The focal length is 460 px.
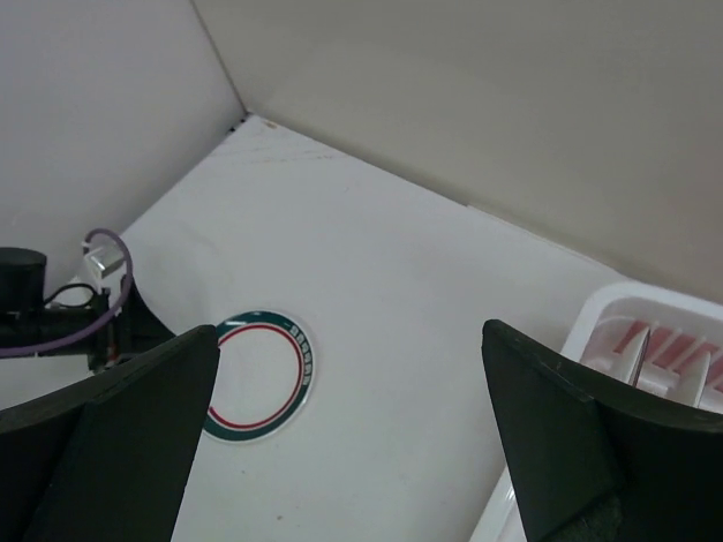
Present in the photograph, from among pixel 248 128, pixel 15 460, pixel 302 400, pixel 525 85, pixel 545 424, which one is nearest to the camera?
pixel 15 460

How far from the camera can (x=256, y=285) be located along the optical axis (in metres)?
0.684

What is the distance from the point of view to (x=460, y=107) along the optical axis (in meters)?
0.569

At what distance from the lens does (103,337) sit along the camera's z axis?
524mm

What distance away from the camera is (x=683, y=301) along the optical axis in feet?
1.341

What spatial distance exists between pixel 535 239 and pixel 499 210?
6.7 centimetres

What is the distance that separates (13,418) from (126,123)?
0.816 m

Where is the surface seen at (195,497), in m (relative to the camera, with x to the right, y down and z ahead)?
(-0.198, 0.271, 0.539)

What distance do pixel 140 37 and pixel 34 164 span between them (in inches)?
10.09

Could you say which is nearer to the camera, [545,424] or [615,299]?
[545,424]

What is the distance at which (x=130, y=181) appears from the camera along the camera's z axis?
2.697ft

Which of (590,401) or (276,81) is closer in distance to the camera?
(590,401)

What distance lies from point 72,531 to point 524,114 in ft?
1.791

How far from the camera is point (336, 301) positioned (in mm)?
647

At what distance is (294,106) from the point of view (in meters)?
0.811

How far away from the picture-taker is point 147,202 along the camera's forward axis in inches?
34.10

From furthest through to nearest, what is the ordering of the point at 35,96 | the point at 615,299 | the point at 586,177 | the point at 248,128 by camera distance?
the point at 248,128
the point at 35,96
the point at 586,177
the point at 615,299

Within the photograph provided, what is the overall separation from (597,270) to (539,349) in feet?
1.854

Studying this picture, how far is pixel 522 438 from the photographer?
11.0 centimetres

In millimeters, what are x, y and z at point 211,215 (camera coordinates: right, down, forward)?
(-255, -95, 777)

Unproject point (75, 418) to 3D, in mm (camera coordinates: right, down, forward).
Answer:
(-49, 25, 78)

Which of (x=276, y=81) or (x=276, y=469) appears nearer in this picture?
(x=276, y=469)

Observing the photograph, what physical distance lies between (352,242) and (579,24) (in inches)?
15.80
